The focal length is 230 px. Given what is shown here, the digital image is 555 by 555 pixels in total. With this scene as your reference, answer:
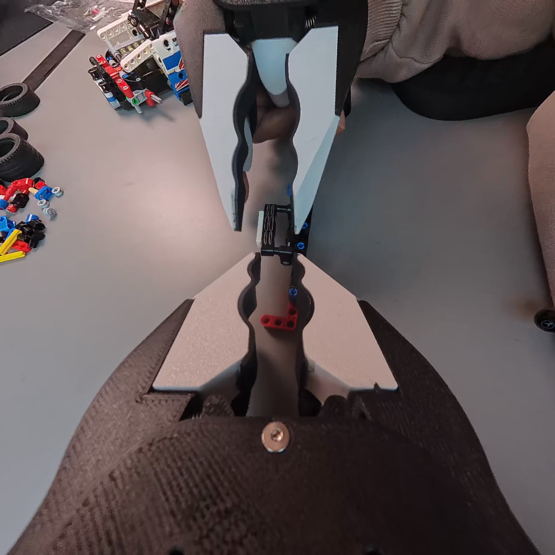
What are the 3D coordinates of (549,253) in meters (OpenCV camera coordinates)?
(0.172, -0.015, 0.148)

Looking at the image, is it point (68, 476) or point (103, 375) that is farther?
point (103, 375)

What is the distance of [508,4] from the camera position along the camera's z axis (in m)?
0.171

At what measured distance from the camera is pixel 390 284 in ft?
0.529

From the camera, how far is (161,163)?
227 millimetres

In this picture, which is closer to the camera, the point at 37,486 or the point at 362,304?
the point at 362,304

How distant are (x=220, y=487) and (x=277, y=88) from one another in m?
0.197

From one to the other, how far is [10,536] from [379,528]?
202mm

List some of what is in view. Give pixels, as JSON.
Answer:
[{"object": "black sub-assembly", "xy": [275, 231]}]

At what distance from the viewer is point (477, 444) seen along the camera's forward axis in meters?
0.053

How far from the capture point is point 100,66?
238 millimetres

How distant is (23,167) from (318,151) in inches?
11.28

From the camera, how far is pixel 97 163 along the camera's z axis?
0.234 meters

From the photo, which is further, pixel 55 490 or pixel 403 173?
pixel 403 173

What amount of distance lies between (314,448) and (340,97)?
149 mm

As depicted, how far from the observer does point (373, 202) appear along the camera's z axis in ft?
0.621

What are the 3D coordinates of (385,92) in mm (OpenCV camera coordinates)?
(112, -192, 241)

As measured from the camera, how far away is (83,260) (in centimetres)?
18.9
